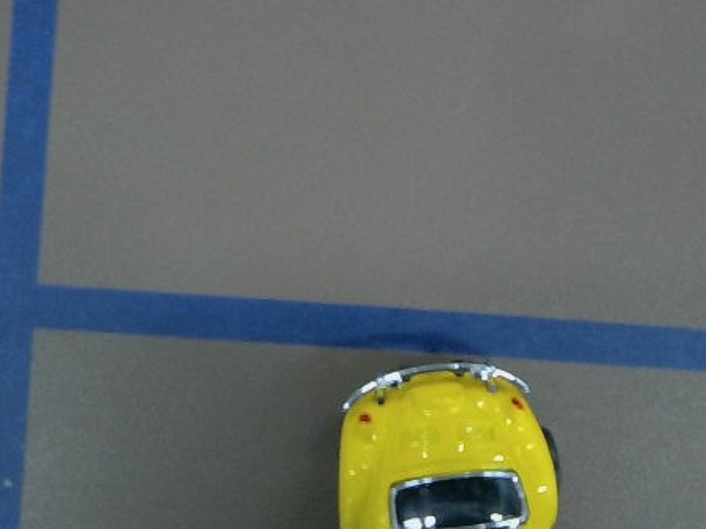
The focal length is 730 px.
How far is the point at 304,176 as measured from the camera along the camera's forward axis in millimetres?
176

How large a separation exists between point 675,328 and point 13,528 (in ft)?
0.55

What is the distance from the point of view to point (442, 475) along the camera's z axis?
149 millimetres

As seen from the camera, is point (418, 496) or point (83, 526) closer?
point (418, 496)

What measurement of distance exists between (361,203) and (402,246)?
1.4 cm

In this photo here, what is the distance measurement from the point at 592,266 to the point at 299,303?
0.07 meters

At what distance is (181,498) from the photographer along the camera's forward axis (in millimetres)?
182

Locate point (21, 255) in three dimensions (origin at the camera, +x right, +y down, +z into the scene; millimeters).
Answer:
(-79, -2, 180)

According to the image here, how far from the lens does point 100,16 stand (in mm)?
176

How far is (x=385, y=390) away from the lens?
0.540 feet

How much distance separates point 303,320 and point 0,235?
75 millimetres

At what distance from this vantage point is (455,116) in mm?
175

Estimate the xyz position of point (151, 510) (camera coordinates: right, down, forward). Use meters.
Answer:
(-0.048, 0.059, 0.183)

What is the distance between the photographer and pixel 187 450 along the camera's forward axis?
0.597 ft

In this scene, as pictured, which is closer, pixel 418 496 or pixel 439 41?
pixel 418 496

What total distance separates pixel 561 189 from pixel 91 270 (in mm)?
115

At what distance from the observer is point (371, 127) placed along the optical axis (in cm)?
17.6

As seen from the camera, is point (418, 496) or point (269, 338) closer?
point (418, 496)

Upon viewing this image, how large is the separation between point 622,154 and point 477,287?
0.159 ft

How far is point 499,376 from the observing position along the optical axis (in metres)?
0.17

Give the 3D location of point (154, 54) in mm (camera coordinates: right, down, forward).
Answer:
(-48, -50, 176)
